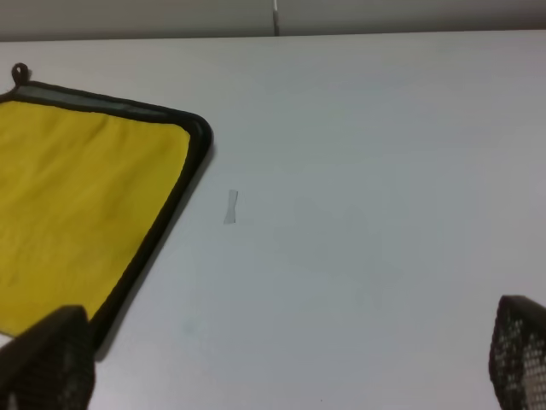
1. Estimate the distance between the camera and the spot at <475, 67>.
573 millimetres.
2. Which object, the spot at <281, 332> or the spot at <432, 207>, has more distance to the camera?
The spot at <432, 207>.
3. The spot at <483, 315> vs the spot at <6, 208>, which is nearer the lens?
Looks like the spot at <483, 315>.
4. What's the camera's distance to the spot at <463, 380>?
It's 344 millimetres away.
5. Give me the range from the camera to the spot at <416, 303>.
Somewhere near 385 millimetres.
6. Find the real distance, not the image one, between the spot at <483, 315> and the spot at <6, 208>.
Best guess: 404 millimetres.
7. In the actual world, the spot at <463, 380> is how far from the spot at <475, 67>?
Just about 363 millimetres.
